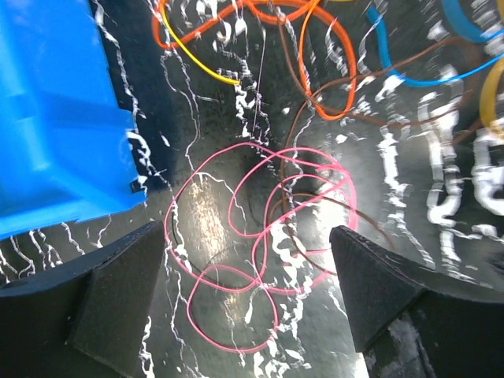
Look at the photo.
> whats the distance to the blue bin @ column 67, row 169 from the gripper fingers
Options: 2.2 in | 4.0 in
4.0 in
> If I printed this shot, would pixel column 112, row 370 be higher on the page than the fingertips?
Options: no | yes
no
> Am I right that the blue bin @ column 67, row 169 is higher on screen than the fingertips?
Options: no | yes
yes
